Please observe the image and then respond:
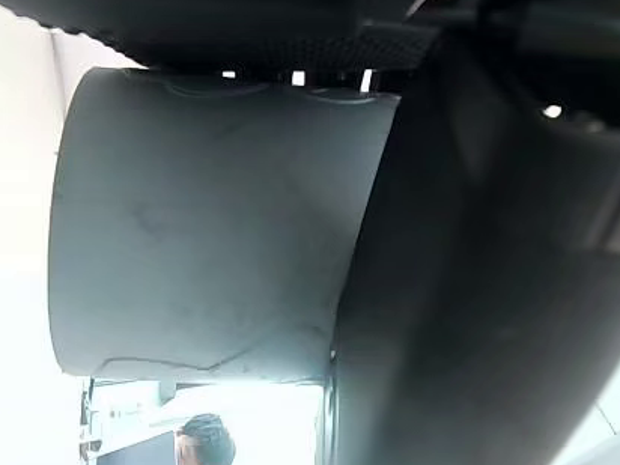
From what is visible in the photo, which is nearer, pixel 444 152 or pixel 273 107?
pixel 444 152

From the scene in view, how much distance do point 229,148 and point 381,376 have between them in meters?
0.04

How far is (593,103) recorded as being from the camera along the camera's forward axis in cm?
5.1

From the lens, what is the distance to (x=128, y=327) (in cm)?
7.8

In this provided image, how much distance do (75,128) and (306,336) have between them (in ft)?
0.18

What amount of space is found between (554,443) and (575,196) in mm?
35

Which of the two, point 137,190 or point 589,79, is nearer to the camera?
point 589,79

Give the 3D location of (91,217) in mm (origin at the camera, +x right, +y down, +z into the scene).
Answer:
(-37, -3, 73)

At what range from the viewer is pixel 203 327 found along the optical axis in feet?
0.26

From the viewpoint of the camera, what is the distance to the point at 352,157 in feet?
0.26

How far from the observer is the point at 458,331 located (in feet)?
0.18

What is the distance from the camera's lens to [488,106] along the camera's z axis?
0.05 metres

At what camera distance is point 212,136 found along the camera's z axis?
0.08 m

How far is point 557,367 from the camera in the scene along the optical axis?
0.06 m

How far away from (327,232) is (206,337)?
2.8 centimetres

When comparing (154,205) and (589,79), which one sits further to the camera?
(154,205)

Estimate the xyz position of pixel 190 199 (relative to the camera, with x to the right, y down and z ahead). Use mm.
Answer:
(-20, -6, 75)

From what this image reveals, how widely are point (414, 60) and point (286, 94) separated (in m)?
0.02

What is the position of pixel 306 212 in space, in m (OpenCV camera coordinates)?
(-0.001, -0.003, 0.078)

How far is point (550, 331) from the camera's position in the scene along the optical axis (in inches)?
2.09
